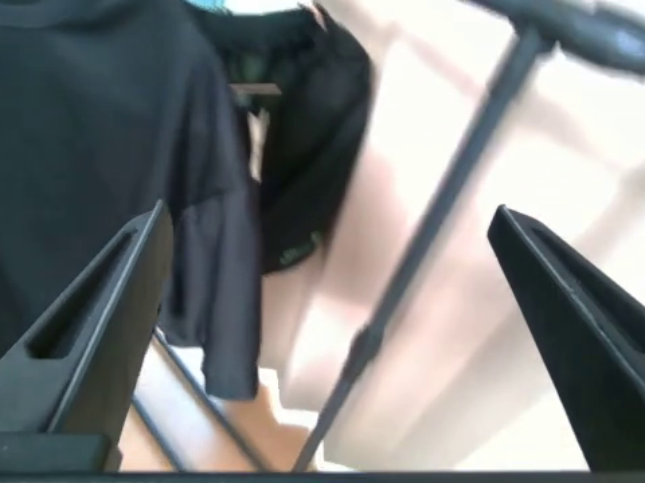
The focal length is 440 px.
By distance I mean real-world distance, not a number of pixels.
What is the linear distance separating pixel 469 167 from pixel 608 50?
113 millimetres

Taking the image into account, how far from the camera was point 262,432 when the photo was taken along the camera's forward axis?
116.4 centimetres

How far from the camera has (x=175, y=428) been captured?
111.1 cm

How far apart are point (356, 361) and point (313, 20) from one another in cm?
41.7

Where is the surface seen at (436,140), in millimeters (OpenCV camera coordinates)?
(160, -145, 622)

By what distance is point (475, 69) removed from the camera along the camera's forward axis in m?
0.54

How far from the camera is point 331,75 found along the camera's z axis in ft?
1.85

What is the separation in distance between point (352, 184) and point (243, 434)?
0.79m

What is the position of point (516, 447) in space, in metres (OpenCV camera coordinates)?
(0.366, 0.391, 0.830)

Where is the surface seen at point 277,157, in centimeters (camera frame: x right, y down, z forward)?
(-6.5, -11.9, 60.8)

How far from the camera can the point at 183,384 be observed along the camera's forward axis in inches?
47.31

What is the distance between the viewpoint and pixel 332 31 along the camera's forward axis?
53.7 cm

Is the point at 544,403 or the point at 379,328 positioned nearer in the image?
the point at 379,328

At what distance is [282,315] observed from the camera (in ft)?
3.37

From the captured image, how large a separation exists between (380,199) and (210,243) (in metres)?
0.35

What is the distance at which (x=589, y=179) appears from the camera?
1.738ft

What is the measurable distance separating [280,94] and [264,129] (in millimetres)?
50

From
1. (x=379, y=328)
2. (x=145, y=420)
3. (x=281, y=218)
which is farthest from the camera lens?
(x=145, y=420)

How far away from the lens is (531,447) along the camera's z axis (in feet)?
2.67

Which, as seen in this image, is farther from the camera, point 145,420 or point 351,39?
point 145,420

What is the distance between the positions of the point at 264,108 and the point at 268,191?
0.443 ft

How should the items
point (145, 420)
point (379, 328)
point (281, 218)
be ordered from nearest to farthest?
point (379, 328), point (281, 218), point (145, 420)
